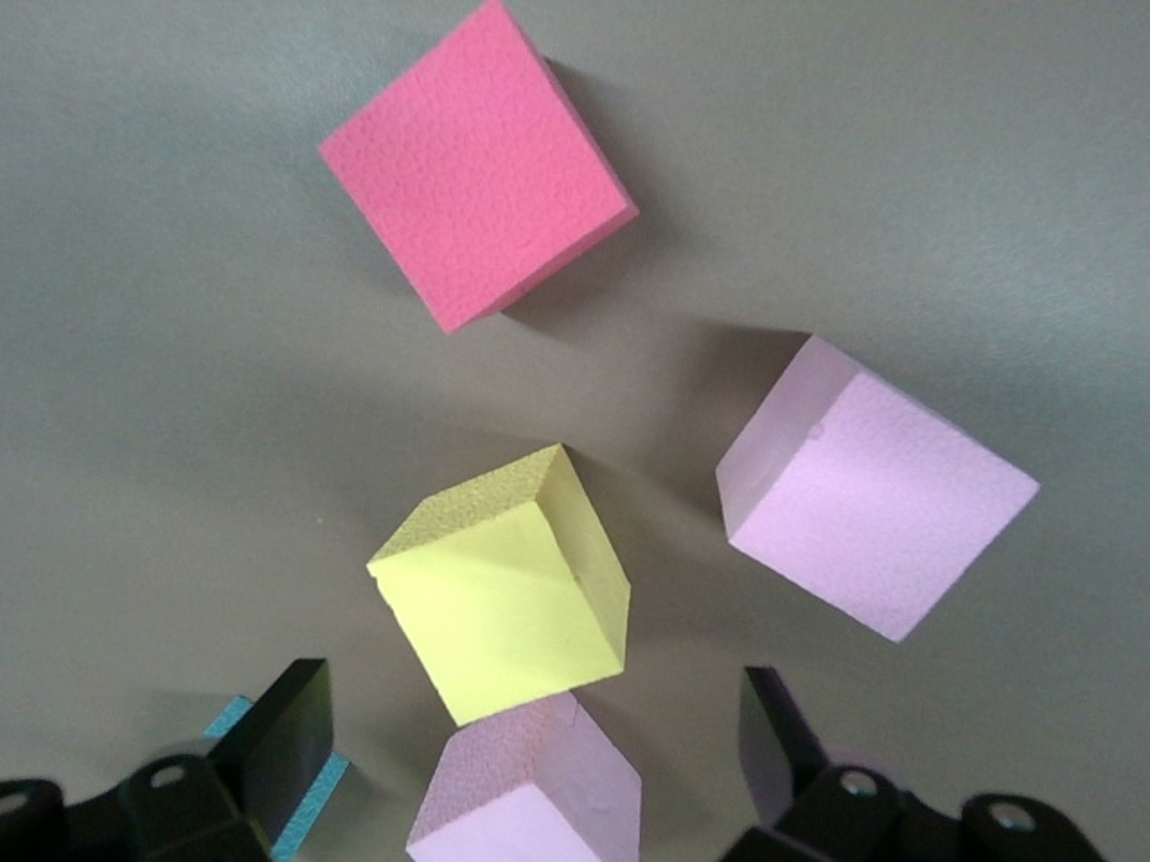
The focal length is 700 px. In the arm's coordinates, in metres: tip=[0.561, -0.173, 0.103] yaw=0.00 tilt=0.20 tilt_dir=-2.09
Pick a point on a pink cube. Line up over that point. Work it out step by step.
Pink cube: pixel (532, 785)
Going straight down, the gripper lands at: (562, 601)
Offset right in the image ≈ -0.013 m
Offset up in the image ≈ -0.071 m
Image right, in the arm's axes = (cos(yaw), sin(yaw)) = (cos(0.00), sin(0.00)) = (1.000, 0.000)
Image up, in the arm's axes = (-sin(yaw), cos(yaw)) = (0.000, 1.000)
Move = offset right * image right + offset up * image up = -0.013 * (1.000, 0.000) + (-0.071) * (0.000, 1.000) = (-0.013, -0.071) m
Target = tip + move = (0.561, -0.173) + (-0.013, -0.071) = (0.548, -0.244) m
Distance to move = sqrt((-0.013)^2 + (-0.071)^2) = 0.072 m
Lined up before the move (within 0.02 m)? 0.072 >= 0.02, so no
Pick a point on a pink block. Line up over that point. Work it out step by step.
Pink block: pixel (852, 489)
Going straight down, the gripper lands at: (562, 601)
Offset right in the image ≈ 0.081 m
Offset up in the image ≈ 0.039 m
Image right, in the arm's axes = (cos(yaw), sin(yaw)) = (cos(0.00), sin(0.00)) = (1.000, 0.000)
Image up, in the arm's axes = (-sin(yaw), cos(yaw)) = (0.000, 1.000)
Move = offset right * image right + offset up * image up = 0.081 * (1.000, 0.000) + 0.039 * (0.000, 1.000) = (0.081, 0.039) m
Target = tip + move = (0.561, -0.173) + (0.081, 0.039) = (0.642, -0.134) m
Distance to move = sqrt(0.081^2 + 0.039^2) = 0.090 m
Lined up before the move (within 0.02 m)? 0.090 >= 0.02, so no
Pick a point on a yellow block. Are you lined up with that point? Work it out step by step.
Yellow block: pixel (500, 579)
Going straight down, the gripper lands at: (562, 601)
Offset right in the image ≈ -0.019 m
Offset up in the image ≈ 0.007 m
Image right, in the arm's axes = (cos(yaw), sin(yaw)) = (cos(0.00), sin(0.00)) = (1.000, 0.000)
Image up, in the arm's axes = (-sin(yaw), cos(yaw)) = (0.000, 1.000)
Move = offset right * image right + offset up * image up = -0.019 * (1.000, 0.000) + 0.007 * (0.000, 1.000) = (-0.019, 0.007) m
Target = tip + move = (0.561, -0.173) + (-0.019, 0.007) = (0.542, -0.166) m
Distance to move = sqrt((-0.019)^2 + 0.007^2) = 0.02025 m
Lined up (within 0.02 m)? 0.02025 >= 0.02, so no
